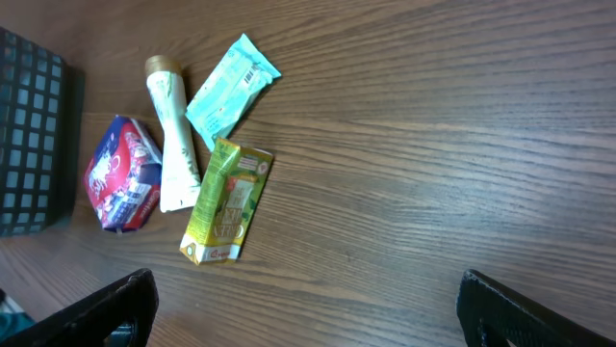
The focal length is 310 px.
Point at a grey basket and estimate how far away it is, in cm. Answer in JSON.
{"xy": [41, 85], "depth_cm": 56.9}
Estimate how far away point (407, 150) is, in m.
0.284
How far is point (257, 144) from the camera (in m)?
0.377
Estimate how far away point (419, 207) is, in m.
0.272
